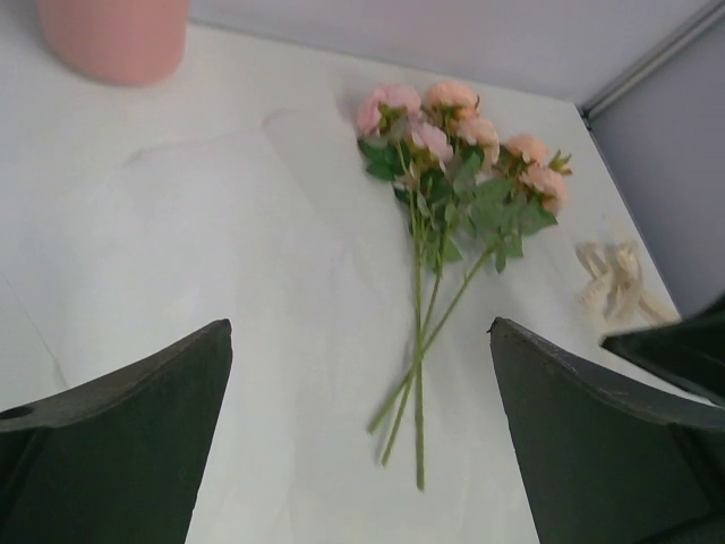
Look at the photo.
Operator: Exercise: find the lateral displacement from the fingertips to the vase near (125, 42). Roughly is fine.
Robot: left 0.21 meters
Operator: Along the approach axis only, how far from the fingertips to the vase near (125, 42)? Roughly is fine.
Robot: 0.32 meters
